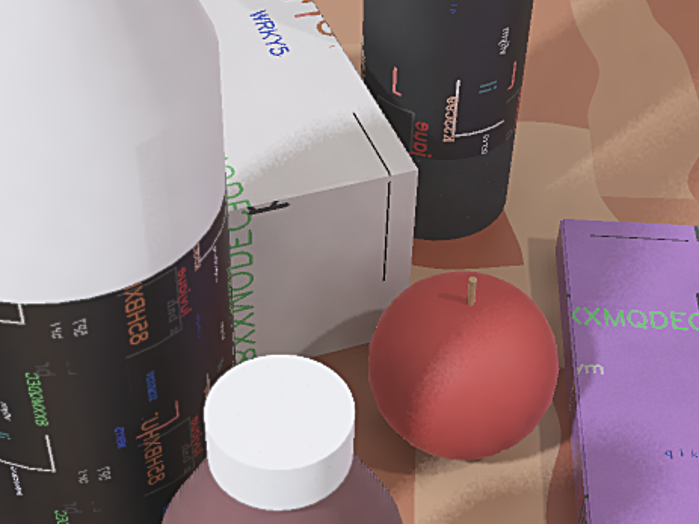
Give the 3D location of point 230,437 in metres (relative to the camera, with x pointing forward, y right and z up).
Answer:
(0.266, -0.023, -0.034)

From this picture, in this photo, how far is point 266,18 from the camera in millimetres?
489

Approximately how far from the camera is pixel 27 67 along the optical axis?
0.251 m

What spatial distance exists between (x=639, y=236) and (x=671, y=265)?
0.70 inches

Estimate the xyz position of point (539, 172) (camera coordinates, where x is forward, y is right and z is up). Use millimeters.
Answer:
(551, 78, 36)

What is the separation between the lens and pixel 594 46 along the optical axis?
2.027 feet

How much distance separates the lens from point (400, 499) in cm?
43.2

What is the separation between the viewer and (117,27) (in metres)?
0.256

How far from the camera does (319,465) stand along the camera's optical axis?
26.4 cm

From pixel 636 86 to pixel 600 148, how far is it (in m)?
0.049

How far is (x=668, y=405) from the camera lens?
441mm

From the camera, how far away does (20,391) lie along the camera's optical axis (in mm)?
302

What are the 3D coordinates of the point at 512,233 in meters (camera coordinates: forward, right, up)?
(0.524, 0.063, 0.011)

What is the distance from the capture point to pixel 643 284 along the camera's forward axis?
48.2cm
